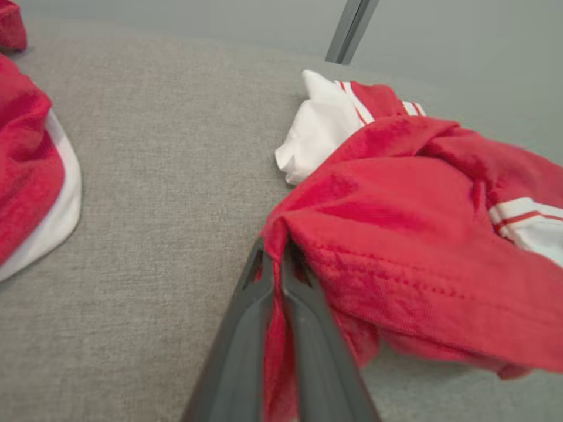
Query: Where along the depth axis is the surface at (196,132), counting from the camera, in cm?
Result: 19 centimeters
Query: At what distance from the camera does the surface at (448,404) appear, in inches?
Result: 5 inches
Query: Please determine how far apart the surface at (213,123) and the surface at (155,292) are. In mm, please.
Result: 127 millimeters
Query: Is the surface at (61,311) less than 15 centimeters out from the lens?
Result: Yes
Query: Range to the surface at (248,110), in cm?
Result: 23 centimeters
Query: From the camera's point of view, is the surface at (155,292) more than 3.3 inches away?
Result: Yes
